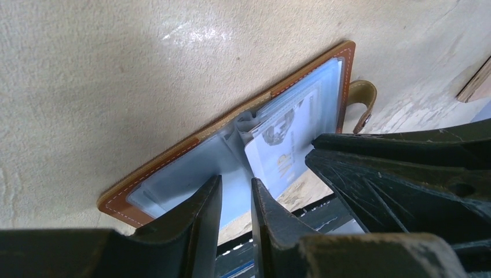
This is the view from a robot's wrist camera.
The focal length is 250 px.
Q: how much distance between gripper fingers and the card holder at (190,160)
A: 3.2 cm
